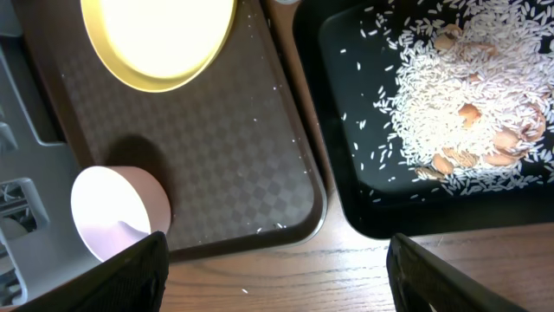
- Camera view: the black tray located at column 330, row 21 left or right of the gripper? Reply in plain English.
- To center on the black tray located at column 330, row 21, the arm must translate right.
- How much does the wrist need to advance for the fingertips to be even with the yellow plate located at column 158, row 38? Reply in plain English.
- For the fingertips to be even with the yellow plate, the arm must advance 240 mm.
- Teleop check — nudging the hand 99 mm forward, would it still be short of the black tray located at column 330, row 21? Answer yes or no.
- yes
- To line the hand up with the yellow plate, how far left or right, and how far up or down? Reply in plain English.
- To line the gripper up with the yellow plate, it should move 121 mm left and 61 mm up.
